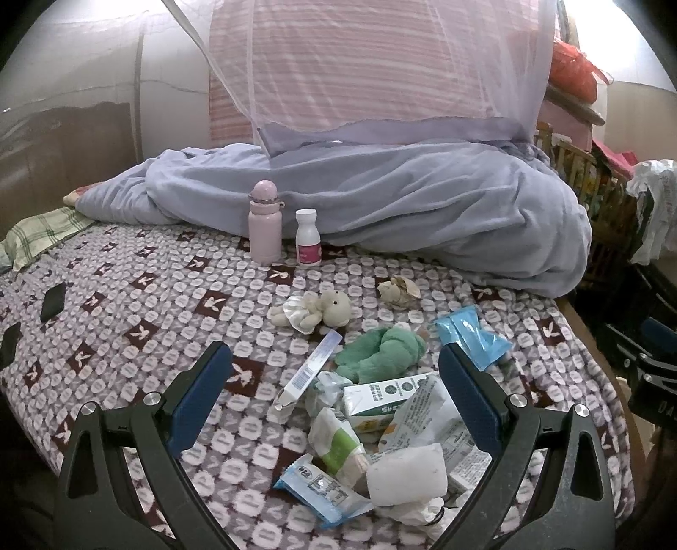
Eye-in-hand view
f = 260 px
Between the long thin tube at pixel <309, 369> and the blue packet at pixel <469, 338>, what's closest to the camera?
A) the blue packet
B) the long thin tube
B
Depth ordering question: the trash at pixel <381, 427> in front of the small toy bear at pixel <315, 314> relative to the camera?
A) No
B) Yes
B
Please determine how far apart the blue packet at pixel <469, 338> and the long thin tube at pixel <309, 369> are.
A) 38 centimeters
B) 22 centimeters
B
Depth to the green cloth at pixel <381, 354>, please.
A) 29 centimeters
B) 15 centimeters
A
